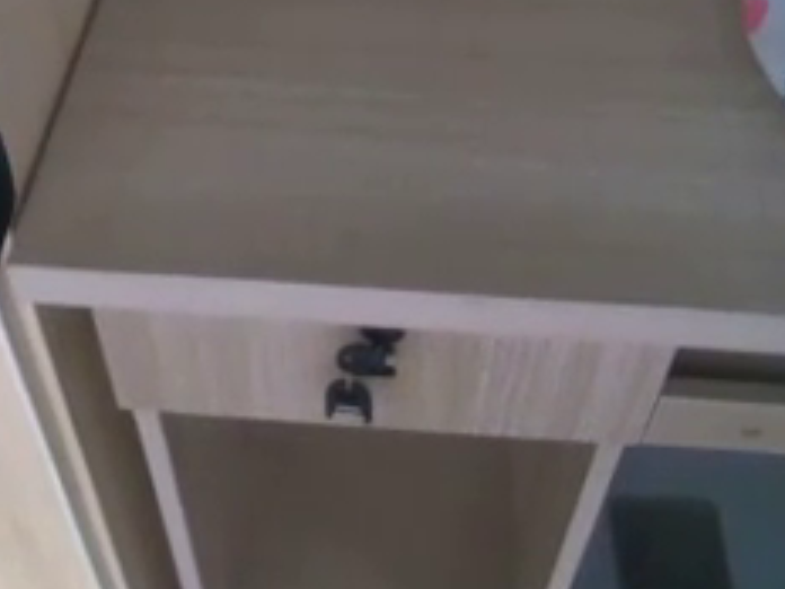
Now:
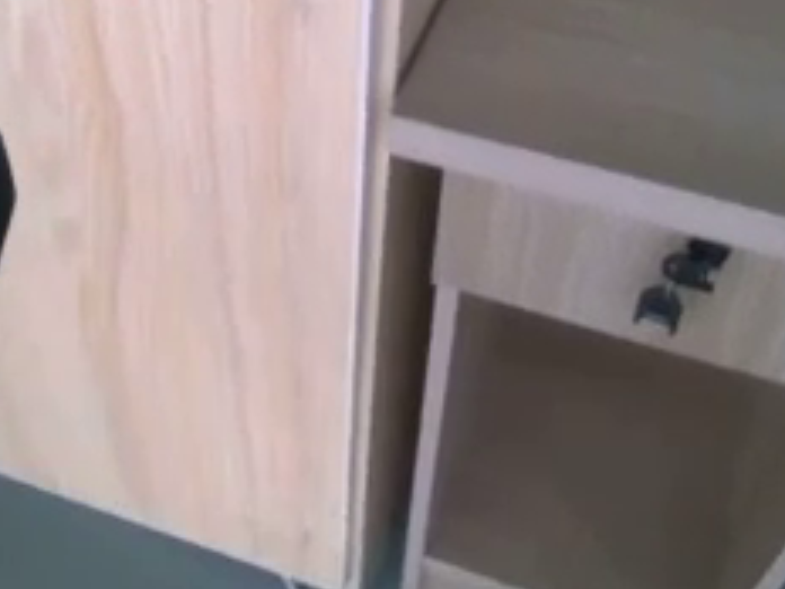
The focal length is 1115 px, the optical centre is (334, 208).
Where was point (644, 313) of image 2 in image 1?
[334, 405]
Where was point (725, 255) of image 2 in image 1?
[400, 337]
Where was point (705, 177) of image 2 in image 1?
[356, 264]
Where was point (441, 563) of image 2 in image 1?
out of view
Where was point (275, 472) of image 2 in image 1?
out of view
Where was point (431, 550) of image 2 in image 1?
out of view
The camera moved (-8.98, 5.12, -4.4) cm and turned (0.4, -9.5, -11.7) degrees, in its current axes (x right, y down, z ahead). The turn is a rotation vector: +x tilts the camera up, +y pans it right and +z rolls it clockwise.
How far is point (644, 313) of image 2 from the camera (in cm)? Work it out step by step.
Match in image 1: (334, 405)
Lens distortion: small
Without the rotation = (334, 405) rotated by (-0.4, 9.5, 11.7) degrees = (478, 430)
Shift in x = 478 - 644 = -166 px
Pixels from centre = 478 - 334 = 144 px
Depth = (focal length * move right - pixels from centre * move ahead) / shift = (1115 * (-8.98) - 144 * (-4.4)) / (-166) = (-10012.7 - (-633.6)) / (-166) = -9379.1 / (-166) = 56.5 cm
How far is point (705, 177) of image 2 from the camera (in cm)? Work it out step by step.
Match in image 1: (356, 264)
Lens distortion: small
Without the rotation = (356, 264) rotated by (-0.4, 9.5, 11.7) degrees = (529, 295)
Shift in x = 529 - 705 = -176 px
Pixels from centre = 529 - 334 = 195 px
Depth = (focal length * move right - pixels from centre * move ahead) / shift = (1115 * (-8.98) - 195 * (-4.4)) / (-176) = (-10012.7 - (-858)) / (-176) = -9154.7 / (-176) = 52.0 cm
